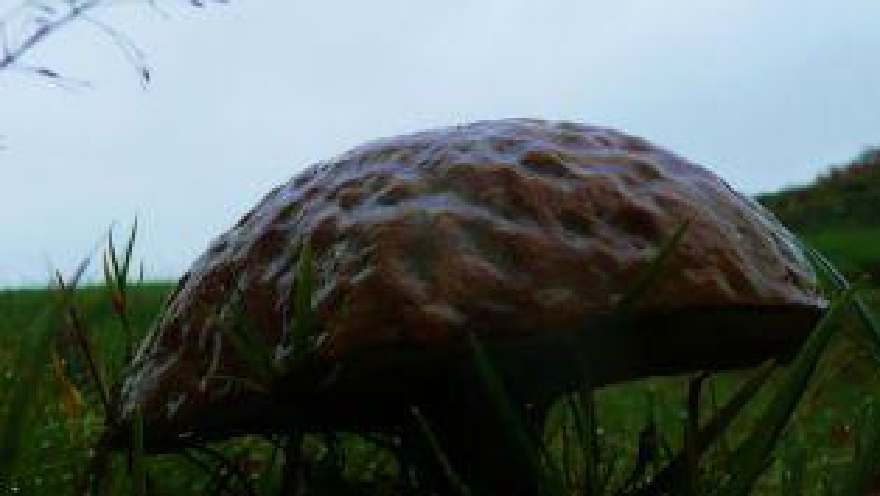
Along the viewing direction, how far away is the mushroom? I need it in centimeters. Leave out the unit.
28.4
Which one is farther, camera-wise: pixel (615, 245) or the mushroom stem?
mushroom stem
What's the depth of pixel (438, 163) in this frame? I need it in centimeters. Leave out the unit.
30.4
